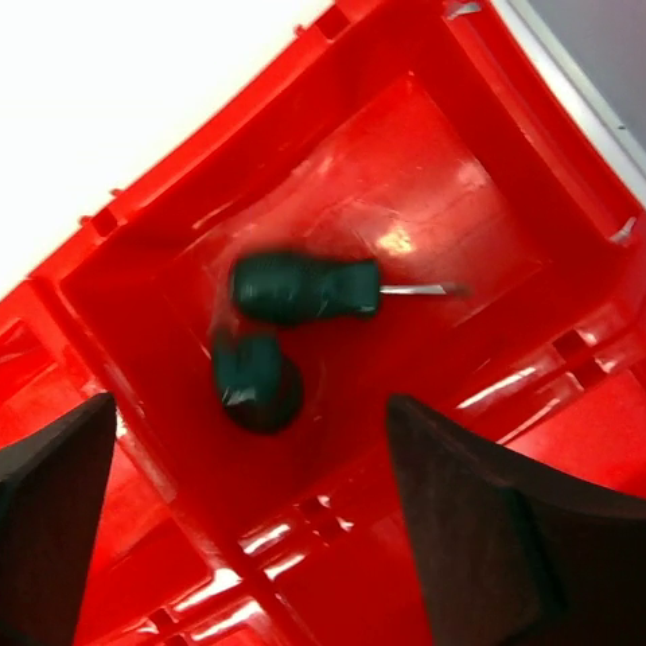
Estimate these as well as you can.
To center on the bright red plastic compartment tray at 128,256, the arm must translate left.
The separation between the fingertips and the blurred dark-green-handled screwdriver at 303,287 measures 8 centimetres.
